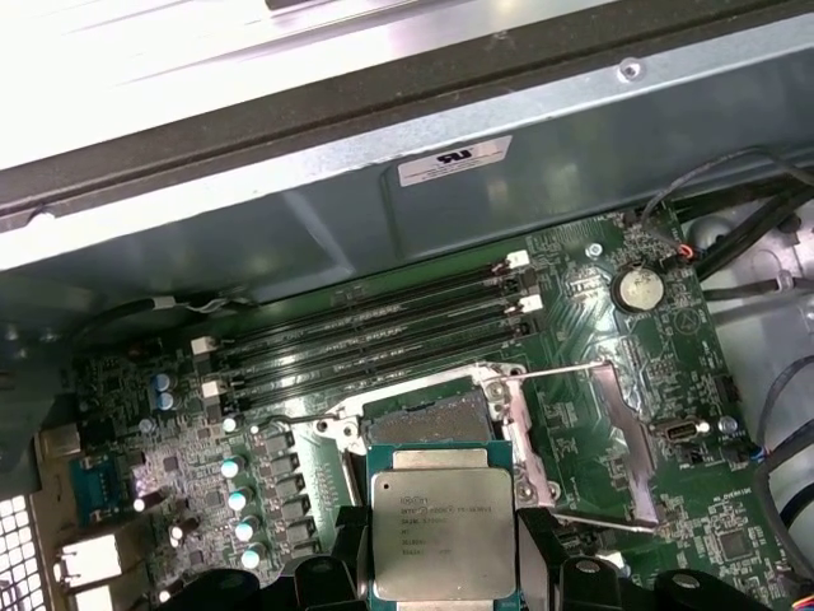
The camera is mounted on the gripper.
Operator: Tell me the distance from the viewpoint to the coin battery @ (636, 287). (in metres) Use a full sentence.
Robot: The z-distance from the camera to the coin battery @ (636, 287) is 0.233 metres.
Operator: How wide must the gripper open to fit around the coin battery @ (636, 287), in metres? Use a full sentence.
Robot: The breadth of the coin battery @ (636, 287) is about 0.024 metres.
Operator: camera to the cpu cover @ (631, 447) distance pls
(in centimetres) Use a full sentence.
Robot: The cpu cover @ (631, 447) has a depth from the camera of 23.1 centimetres.
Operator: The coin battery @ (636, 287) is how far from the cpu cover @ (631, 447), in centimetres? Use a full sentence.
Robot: Measured point to point, the cpu cover @ (631, 447) and the coin battery @ (636, 287) are 7.4 centimetres apart.
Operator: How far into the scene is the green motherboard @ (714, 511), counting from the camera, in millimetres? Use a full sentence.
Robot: The green motherboard @ (714, 511) sits 227 millimetres from the camera.
